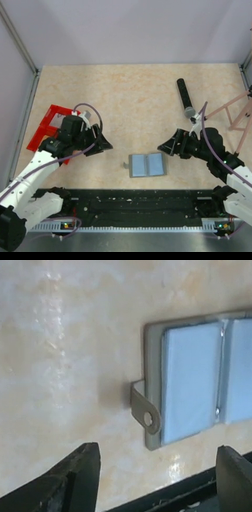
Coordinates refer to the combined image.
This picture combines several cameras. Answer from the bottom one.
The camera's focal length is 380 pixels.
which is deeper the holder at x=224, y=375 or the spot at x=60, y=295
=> the holder at x=224, y=375
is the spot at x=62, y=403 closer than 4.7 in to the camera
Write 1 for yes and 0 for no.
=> 0
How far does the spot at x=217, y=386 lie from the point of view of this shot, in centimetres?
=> 32 cm
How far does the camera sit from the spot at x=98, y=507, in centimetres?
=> 30 cm
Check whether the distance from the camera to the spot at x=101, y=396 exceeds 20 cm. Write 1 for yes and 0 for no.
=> 1
